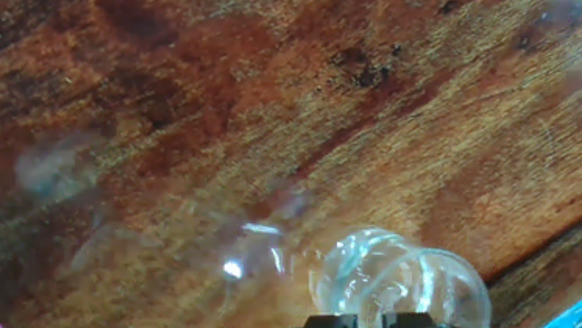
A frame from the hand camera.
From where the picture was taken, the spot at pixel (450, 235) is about 54.5 cm away.
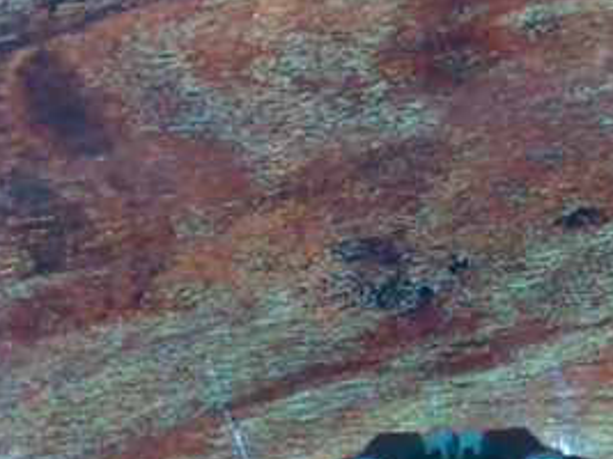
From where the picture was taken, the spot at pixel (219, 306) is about 46.5 cm away.
